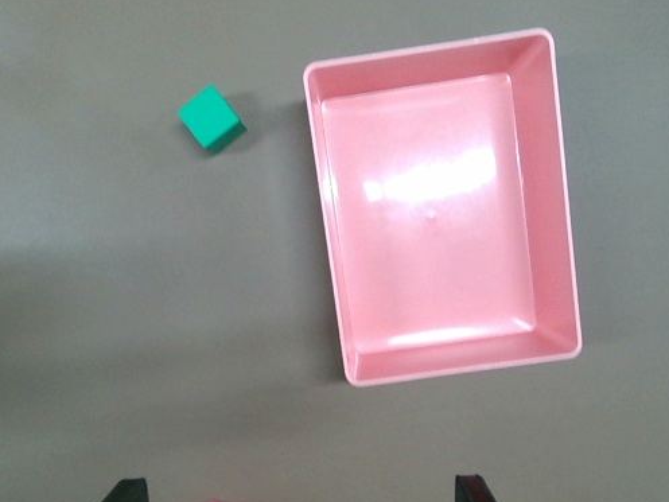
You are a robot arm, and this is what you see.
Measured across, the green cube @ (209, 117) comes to 49 mm.
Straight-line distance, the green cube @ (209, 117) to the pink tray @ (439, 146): 259 mm.
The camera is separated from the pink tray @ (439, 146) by 600 mm.
